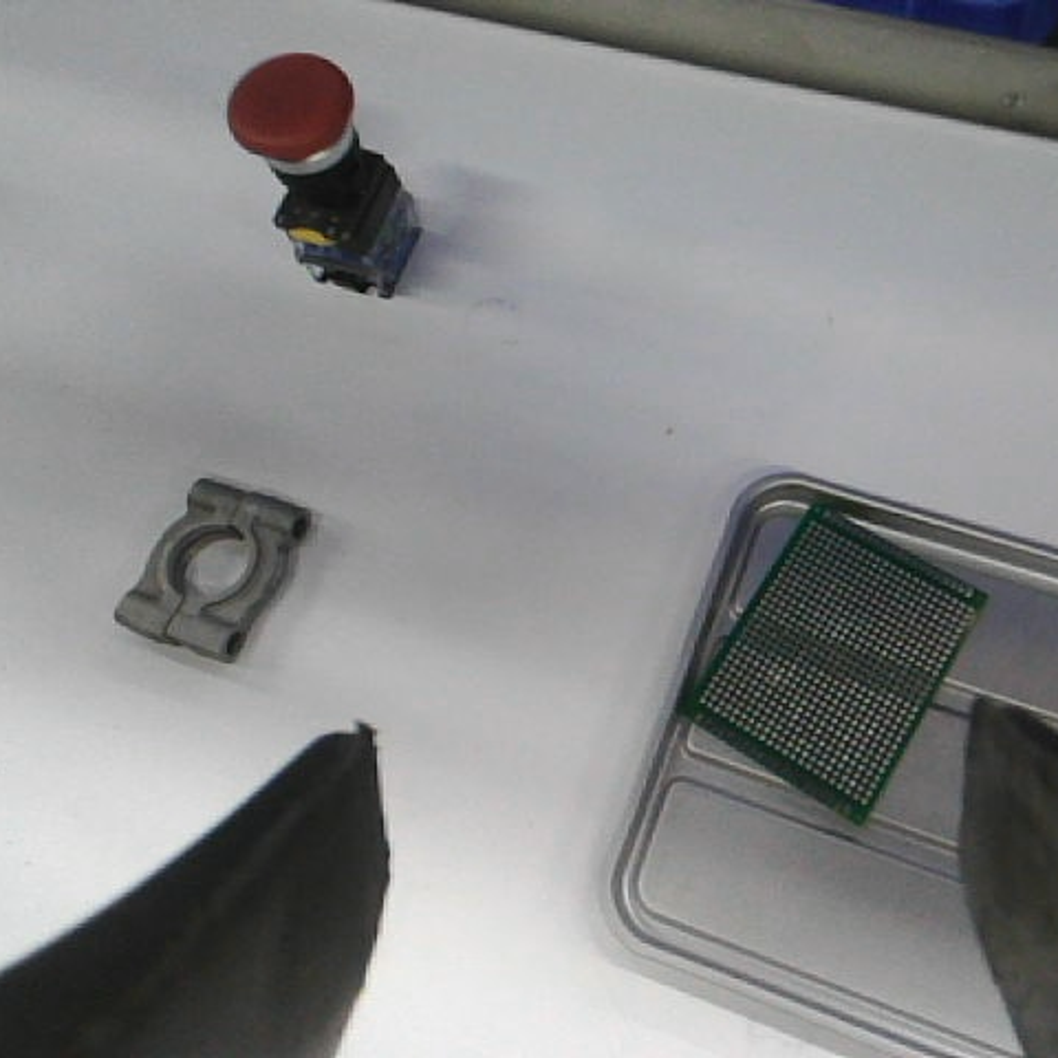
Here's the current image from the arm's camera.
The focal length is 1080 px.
Q: how wide would u say the red-capped push button seen at (289, 109) is
(Unit: meters) Answer in a sentence.
A: To fit around the red-capped push button seen at (289, 109), the fingers should spread 0.037 m.
Q: Find the distance between the red-capped push button seen at (289, 109) and the camera. (Unit: meters) Answer in a sentence.
A: From where the picture was taken, the red-capped push button seen at (289, 109) is about 0.324 m away.
